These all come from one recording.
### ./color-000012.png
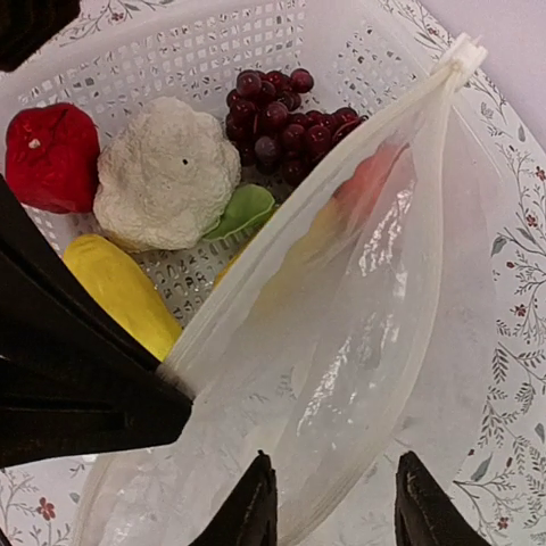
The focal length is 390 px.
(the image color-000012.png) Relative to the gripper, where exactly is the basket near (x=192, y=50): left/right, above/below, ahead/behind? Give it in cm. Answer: 11.1 to the left / 13.5 up / 25.4 forward
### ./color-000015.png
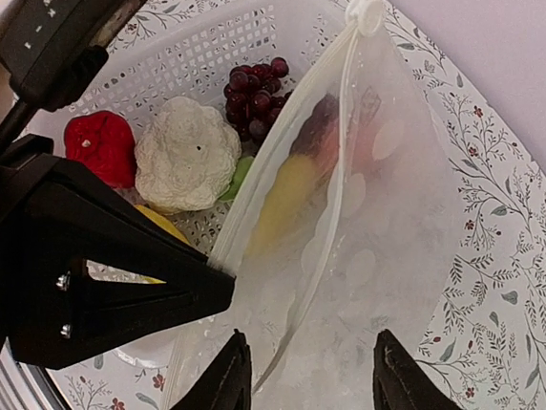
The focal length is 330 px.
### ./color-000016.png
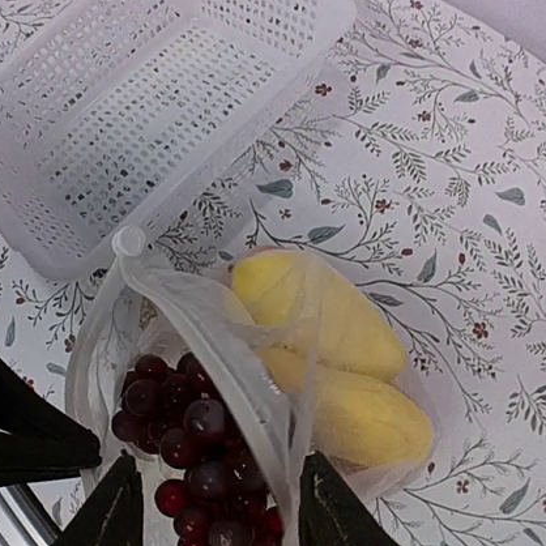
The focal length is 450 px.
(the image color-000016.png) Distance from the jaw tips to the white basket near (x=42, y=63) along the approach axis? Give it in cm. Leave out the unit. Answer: 40.1
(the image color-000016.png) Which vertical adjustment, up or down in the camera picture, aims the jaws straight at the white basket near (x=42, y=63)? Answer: up
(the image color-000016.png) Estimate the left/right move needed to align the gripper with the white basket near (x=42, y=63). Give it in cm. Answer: 18.1 to the left
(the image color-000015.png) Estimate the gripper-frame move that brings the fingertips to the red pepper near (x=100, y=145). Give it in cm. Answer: 18.5 to the left / 0.7 up / 17.8 forward
